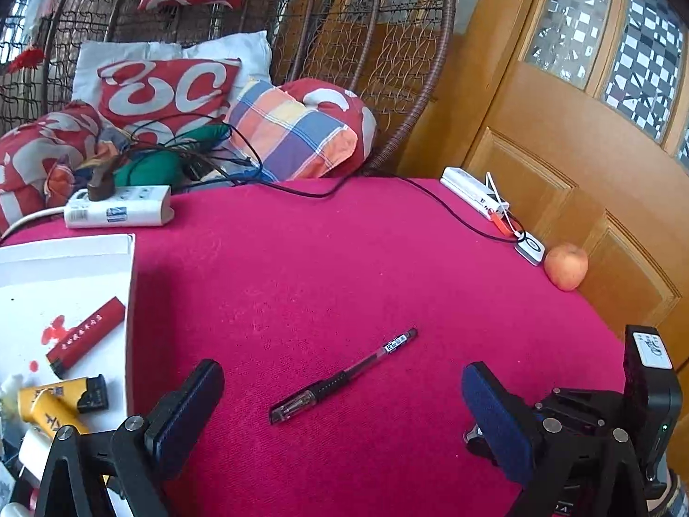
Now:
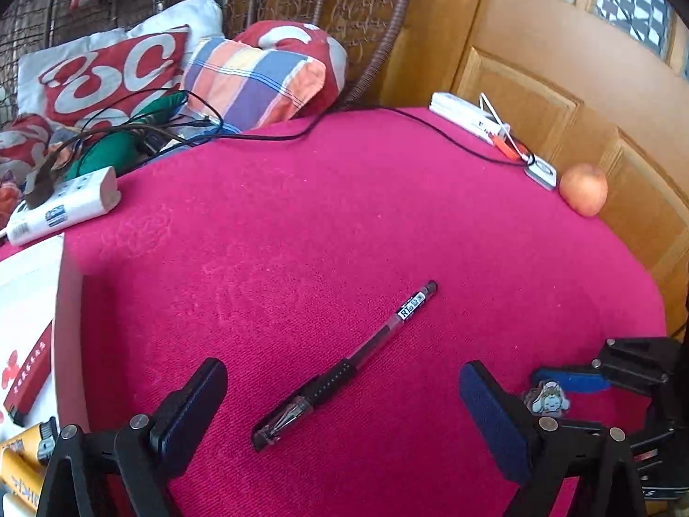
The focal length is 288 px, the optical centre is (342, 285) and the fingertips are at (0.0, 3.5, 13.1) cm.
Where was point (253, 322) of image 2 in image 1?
[279, 335]
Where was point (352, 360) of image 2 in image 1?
[347, 373]
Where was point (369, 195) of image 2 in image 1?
[377, 252]
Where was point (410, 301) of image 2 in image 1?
[395, 340]
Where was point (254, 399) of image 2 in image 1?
[273, 389]
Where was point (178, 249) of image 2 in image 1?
[223, 269]
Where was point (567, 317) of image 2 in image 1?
[526, 368]
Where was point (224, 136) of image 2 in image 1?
[263, 181]
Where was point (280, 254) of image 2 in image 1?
[303, 288]
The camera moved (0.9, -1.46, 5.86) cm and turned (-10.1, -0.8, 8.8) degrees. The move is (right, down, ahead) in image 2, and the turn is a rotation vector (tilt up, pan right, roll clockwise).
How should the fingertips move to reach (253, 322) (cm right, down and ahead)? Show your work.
Same point in image 1: (279, 335)
Lens distortion: small
Without the rotation = (279, 335) rotated by (10.1, 0.8, -8.8) degrees = (289, 292)
Disparity in x = 289 − 253 = 36 px
Pixels from centre = 289 − 342 = -53 px
Depth = (focal length × move right − pixels from centre × move ahead) / disparity = (288 × 0.9 − (-53) × 5.86) / 36 = (259.2 − (-310.58)) / 36 = 569.78 / 36 = 15.8 cm
Right of the camera = (x − centre x) × depth / focal length = (253 − 342) × 15.8 / 288 = -4.9 cm
Down from the camera = (y − centre y) × depth / focal length = (322 − 285) × 15.8 / 288 = 2.0 cm
From the fingertips = (right, down, depth) − fingertips = (-4.9, 2.0, 15.8) − (0.0, 3.5, 13.1) = (-4.9, -1.5, 2.7) cm
Is that point where the fingertips would close? no
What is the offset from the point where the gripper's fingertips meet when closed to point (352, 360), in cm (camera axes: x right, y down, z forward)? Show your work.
Same point in image 1: (347, 373)
Lens distortion: small
Without the rotation = (347, 373) rotated by (10.1, 0.8, -8.8) degrees = (360, 318)
Disparity in y = 318 − 360 = -42 px
Pixels from centre = 318 − 285 = 33 px
Depth = (focal length × move down − pixels from centre × move ahead) / disparity = (288 × (-1.46) − 33 × 5.86) / (-42) = (-420.48 − 193.38) / (-42) = -613.86 / (-42) = 14.6 cm
Right of the camera = (x − centre x) × depth / focal length = (352 − 342) × 14.6 / 288 = 0.5 cm
Down from the camera = (y − centre y) × depth / focal length = (360 − 285) × 14.6 / 288 = 3.8 cm
From the fingertips = (right, down, depth) − fingertips = (0.5, 3.8, 14.6) − (0.0, 3.5, 13.1) = (0.5, 0.3, 1.5) cm
Is that point where the fingertips would close? maybe
